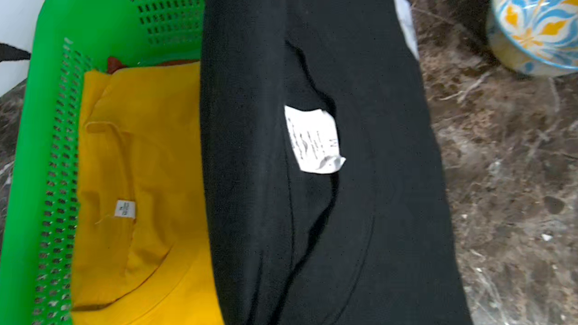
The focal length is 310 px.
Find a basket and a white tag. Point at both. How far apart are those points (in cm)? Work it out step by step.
Basket: at (125, 8), depth ≈ 29.7 cm
White tag: at (311, 127), depth ≈ 14.9 cm
Gap in the image plane ≈ 19.9 cm
Depth gap = 29.7 - 14.9 = 14.8 cm
Total distance = √(gap in the image plane² + depth gap²) = √(19.9² + 14.8²) = 24.8 cm
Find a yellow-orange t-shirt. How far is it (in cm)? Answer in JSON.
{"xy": [146, 316], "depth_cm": 24.1}
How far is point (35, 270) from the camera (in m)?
0.222
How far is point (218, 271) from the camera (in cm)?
8.9
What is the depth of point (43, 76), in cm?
25.6
